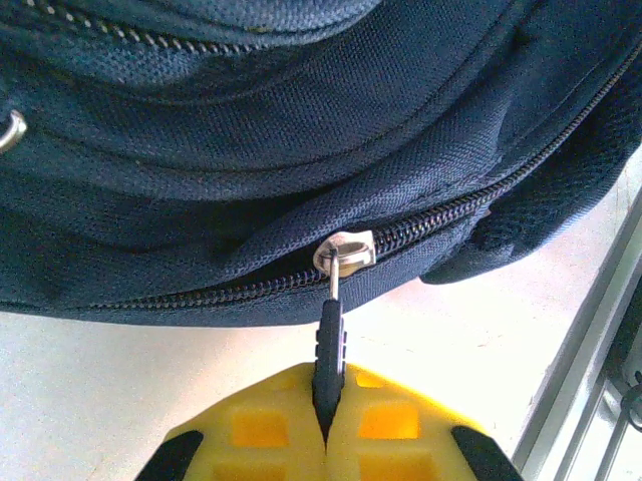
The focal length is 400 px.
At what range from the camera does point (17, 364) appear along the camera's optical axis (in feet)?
0.38

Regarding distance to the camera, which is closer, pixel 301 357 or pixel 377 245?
pixel 377 245

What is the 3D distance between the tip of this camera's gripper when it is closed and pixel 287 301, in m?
0.02

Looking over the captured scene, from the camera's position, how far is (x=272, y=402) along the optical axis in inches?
2.90

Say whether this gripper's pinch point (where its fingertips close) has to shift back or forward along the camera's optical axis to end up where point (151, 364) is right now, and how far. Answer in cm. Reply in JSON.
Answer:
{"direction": "forward", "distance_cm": 3.8}

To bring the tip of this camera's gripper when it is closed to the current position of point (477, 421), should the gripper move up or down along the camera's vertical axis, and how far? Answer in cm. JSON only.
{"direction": "down", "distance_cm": 5.3}

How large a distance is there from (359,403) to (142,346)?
0.09m

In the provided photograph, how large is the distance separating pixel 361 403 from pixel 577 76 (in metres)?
0.10

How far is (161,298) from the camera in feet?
0.30

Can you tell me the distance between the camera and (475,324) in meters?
0.19

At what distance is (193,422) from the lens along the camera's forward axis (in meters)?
0.07

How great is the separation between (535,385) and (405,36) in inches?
7.72

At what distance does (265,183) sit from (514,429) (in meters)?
0.19

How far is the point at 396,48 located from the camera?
0.09 metres

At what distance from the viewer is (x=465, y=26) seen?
0.09 meters

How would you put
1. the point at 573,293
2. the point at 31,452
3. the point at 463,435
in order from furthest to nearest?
the point at 573,293
the point at 31,452
the point at 463,435

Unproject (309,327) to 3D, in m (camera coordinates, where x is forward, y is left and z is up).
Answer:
(0.156, 0.005, -0.034)

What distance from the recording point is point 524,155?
0.330 feet

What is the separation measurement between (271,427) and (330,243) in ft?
0.13

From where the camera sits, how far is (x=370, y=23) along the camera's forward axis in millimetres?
83

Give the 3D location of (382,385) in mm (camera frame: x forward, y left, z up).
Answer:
(80, -12, -30)

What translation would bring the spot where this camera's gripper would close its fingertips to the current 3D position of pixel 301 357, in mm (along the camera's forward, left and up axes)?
(60, 9, -11)

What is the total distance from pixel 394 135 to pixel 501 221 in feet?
0.16

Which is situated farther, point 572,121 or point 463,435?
point 572,121

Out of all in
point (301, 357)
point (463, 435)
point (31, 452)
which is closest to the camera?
point (463, 435)

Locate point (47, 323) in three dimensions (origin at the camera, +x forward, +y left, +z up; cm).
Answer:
(12.0, 8.4, -2.6)

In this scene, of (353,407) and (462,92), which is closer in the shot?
(353,407)
